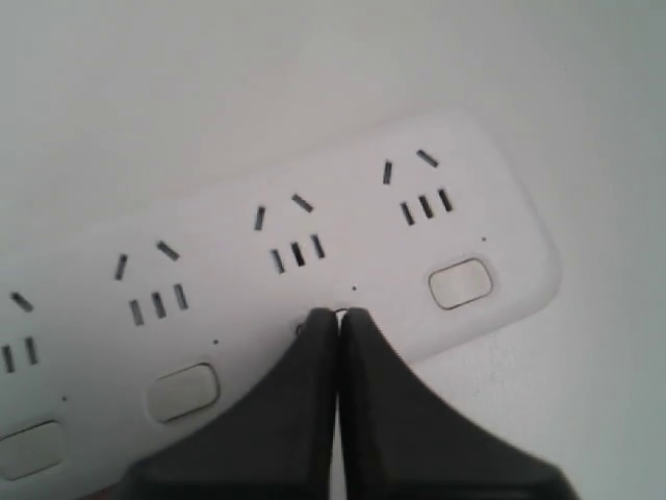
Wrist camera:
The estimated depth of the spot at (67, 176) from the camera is 0.177m.
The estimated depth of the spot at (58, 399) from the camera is 0.144m.
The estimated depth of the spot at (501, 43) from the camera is 0.200m.
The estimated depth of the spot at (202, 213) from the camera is 0.162m.
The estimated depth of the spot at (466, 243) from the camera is 0.163m.
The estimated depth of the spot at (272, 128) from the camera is 0.184m.
